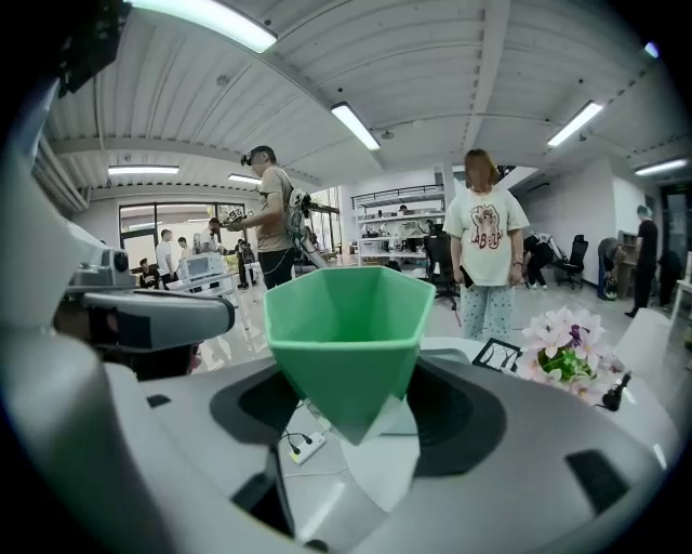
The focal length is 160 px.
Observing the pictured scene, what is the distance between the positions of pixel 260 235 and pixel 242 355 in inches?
50.95

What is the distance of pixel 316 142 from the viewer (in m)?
2.465

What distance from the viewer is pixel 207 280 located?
1.373m

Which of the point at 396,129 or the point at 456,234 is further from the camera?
the point at 396,129

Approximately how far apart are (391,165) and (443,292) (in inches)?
130.86

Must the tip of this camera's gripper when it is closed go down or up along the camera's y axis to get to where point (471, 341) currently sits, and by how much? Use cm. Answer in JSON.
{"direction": "down", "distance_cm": 15.7}

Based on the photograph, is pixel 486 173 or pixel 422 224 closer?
pixel 486 173

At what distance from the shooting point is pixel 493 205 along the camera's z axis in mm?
766

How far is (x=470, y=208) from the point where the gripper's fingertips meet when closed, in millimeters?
1195

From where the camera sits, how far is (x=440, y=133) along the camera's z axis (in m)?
2.187

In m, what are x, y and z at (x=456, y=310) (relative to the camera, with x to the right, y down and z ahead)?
(1.502, 0.477, 2.039)

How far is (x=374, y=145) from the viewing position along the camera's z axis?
85.75 inches

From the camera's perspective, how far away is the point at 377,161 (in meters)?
3.199

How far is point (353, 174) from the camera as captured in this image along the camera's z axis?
13.207 feet

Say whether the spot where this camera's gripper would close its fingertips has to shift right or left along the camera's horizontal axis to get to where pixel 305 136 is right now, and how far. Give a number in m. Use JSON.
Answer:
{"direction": "left", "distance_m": 0.761}

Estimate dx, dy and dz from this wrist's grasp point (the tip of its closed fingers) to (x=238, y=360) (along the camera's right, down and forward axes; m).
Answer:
(-1.143, 0.821, 1.275)

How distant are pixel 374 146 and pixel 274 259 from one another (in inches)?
95.10

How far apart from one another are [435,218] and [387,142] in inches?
72.32

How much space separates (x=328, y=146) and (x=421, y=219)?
2.393 meters

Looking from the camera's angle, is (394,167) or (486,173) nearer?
(486,173)

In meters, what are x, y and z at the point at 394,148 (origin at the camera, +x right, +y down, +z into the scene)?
(0.932, -2.697, 2.884)

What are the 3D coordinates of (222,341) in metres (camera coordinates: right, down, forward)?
(-1.610, 0.822, 1.670)

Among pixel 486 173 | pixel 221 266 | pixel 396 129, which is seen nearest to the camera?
pixel 486 173

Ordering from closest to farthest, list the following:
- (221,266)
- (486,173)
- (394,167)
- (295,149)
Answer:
(486,173) < (221,266) < (295,149) < (394,167)

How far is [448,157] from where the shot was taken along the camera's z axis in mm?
2899

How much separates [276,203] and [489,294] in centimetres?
162.2

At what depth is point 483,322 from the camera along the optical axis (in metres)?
1.033
